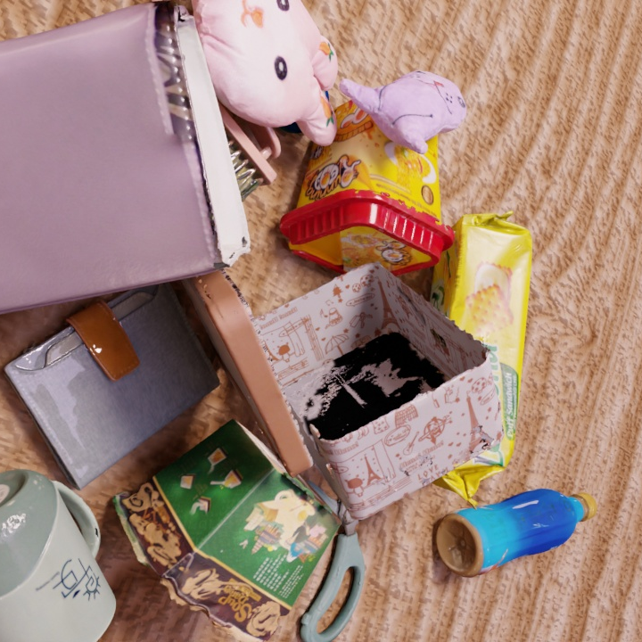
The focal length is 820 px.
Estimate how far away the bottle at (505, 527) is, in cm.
84.9
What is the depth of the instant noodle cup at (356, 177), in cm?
66.8
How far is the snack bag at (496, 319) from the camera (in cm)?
71.2
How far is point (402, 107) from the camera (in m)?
0.60
